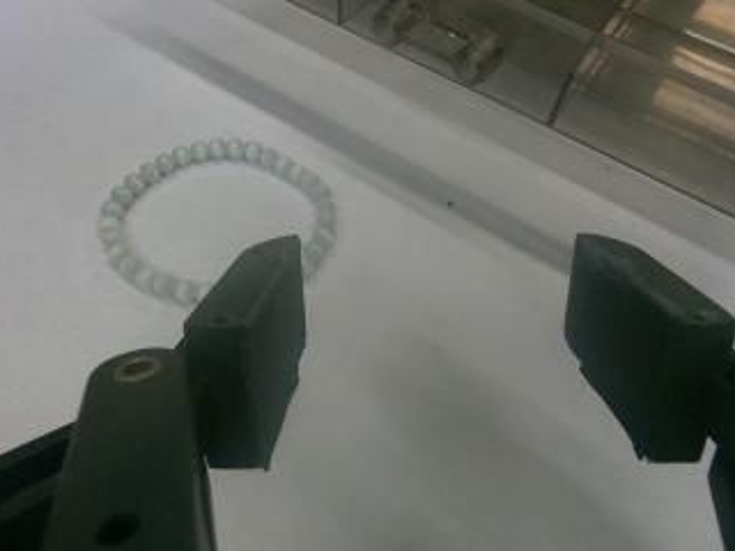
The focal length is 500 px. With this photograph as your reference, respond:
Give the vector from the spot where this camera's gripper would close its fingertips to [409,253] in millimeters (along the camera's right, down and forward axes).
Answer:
(-3, -13, 40)

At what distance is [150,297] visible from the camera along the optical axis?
140 mm

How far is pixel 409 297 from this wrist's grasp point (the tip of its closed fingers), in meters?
0.032

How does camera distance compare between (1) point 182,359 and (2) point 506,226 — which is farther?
(2) point 506,226

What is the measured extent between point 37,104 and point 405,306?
0.143 meters

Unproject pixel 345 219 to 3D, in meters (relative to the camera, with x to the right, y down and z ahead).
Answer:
(-0.006, -0.018, 0.157)

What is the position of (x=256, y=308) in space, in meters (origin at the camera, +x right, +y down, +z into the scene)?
(-0.016, 0.005, 0.076)

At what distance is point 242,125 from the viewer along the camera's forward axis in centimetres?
17.6

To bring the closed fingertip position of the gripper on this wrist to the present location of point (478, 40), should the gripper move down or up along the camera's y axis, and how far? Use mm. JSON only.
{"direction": "up", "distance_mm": 66}

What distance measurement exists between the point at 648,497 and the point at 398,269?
88 millimetres

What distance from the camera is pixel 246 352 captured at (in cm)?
7.2

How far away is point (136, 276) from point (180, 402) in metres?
0.086

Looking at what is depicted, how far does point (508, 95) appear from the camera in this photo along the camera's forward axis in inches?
5.30

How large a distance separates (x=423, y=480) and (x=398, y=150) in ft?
0.355

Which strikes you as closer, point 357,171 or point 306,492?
point 306,492

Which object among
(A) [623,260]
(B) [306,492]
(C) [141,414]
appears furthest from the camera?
(B) [306,492]

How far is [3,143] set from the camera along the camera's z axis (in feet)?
0.543

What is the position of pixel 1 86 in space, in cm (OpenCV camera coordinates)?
(-12.5, -6.5, 17.9)

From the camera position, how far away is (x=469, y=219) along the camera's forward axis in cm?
16.0

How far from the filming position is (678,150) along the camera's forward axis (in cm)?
12.1

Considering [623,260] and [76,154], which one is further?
[76,154]

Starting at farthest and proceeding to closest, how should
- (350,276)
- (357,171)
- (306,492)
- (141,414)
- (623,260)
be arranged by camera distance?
1. (357,171)
2. (350,276)
3. (306,492)
4. (623,260)
5. (141,414)

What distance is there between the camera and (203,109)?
0.179 metres

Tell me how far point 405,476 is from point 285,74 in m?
0.149

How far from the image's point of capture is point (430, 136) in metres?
0.179

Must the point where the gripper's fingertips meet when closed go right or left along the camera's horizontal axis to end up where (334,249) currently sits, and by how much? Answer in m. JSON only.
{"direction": "left", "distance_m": 0.026}
